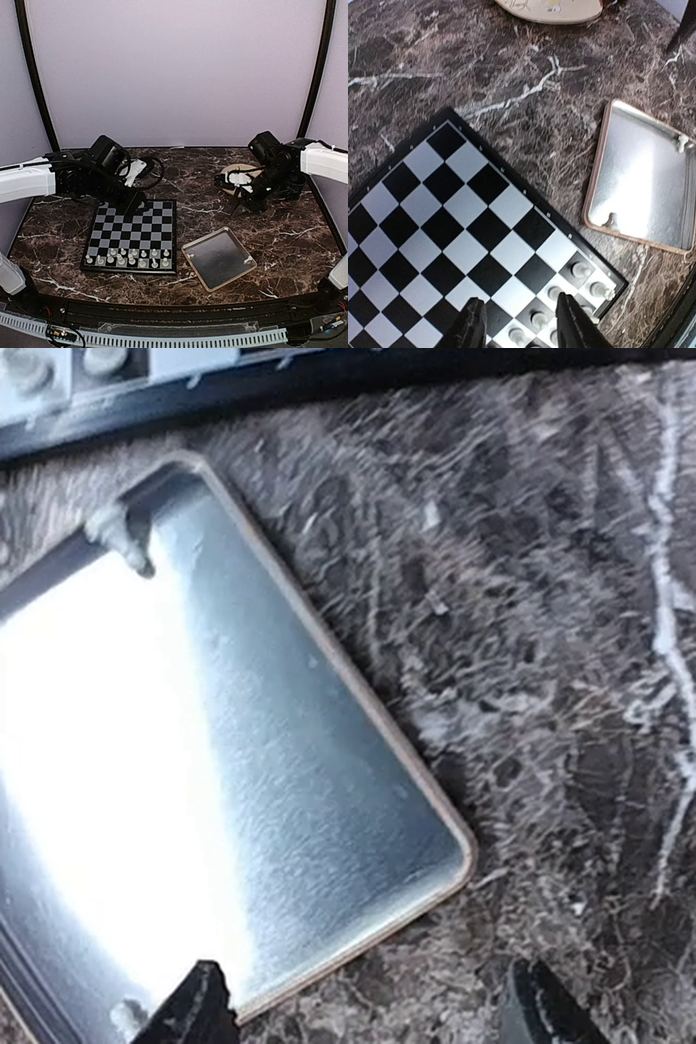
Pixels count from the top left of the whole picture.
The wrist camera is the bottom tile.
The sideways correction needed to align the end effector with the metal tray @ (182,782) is 6.1cm to the left.
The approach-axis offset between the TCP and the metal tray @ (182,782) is 11.8cm.
